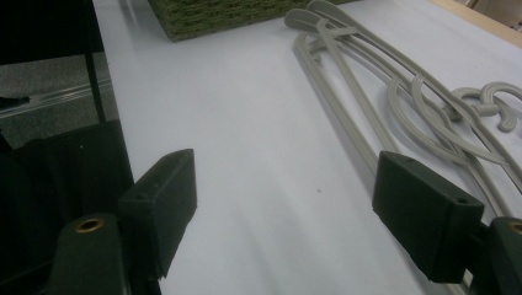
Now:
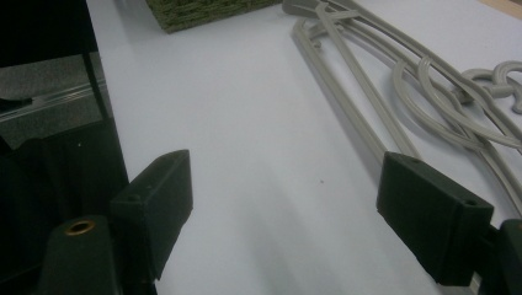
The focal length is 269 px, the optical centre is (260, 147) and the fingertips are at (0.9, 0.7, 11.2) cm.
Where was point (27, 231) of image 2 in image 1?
[30, 230]
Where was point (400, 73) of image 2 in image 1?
[395, 89]
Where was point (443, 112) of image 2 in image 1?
[434, 128]
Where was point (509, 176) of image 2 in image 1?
[493, 191]
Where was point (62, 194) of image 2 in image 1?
[63, 194]
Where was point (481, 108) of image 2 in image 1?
[469, 126]
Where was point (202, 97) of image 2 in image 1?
[206, 104]
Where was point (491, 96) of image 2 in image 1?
[478, 114]
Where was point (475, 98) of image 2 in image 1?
[464, 116]
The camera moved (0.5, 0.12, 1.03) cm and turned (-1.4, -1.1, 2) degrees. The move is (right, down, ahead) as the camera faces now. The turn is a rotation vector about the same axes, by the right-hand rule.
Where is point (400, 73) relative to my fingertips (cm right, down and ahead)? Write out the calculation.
Match in image 1: (395, 89)
Lens distortion: small
Without the rotation = (395, 89) rotated by (1.4, 1.1, -2) degrees = (400, 77)
Shift in y = 77 − 73 = 4 px, too small to triangulate
Depth by eye ≈ 27.0 cm
Right of the camera ≈ 14.2 cm
Down from the camera ≈ -7.5 cm
Offset = (right, down, depth) − fingertips = (14.2, -7.5, 27.0) − (0.9, 0.7, 11.2) = (13.3, -8.2, 15.8) cm
Between the fingers? no
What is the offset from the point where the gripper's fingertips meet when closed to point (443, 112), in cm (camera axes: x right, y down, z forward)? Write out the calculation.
Match in image 1: (434, 128)
Lens distortion: small
Without the rotation = (434, 128) rotated by (1.4, 1.1, -2) degrees = (441, 115)
Shift in y = 115 − 112 = 3 px, too small to triangulate
Depth by eye ≈ 23.0 cm
Right of the camera ≈ 15.8 cm
Down from the camera ≈ -3.0 cm
Offset = (right, down, depth) − fingertips = (15.8, -3.0, 23.0) − (0.9, 0.7, 11.2) = (14.9, -3.7, 11.8) cm
Between the fingers? no
